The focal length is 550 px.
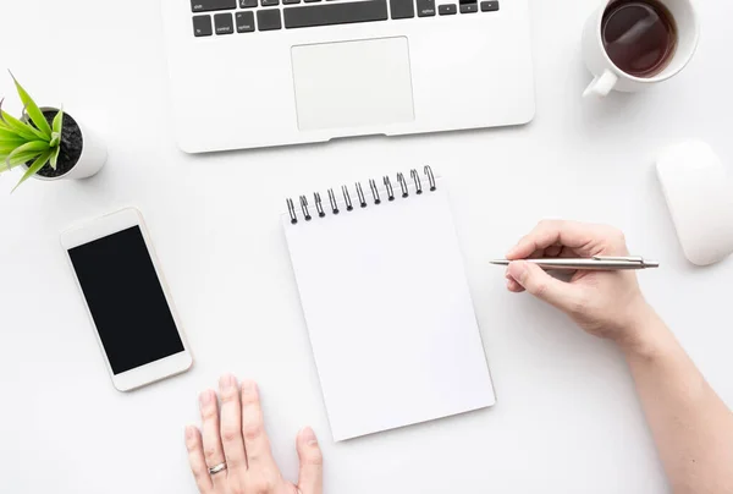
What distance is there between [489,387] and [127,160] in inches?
19.4

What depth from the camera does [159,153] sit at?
0.63m

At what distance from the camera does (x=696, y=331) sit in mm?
643

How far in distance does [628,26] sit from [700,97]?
0.44 feet

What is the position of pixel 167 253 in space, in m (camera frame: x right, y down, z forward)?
(-0.23, 0.01, 0.63)

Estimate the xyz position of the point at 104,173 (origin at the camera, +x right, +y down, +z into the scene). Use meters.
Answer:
(-0.30, -0.09, 0.63)

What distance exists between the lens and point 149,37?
62 centimetres

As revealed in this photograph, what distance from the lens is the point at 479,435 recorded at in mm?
645

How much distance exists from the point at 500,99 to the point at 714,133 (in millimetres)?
259

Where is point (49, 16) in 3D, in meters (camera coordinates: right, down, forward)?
(-0.36, -0.26, 0.62)

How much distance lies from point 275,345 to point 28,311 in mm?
289

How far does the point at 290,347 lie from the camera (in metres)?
0.64

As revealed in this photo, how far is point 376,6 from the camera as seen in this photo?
597 millimetres

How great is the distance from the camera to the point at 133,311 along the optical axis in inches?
24.8

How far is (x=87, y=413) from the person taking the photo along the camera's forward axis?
0.64 meters

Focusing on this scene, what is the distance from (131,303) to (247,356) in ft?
0.48

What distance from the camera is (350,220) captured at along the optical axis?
2.07 ft

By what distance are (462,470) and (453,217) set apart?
0.97 feet
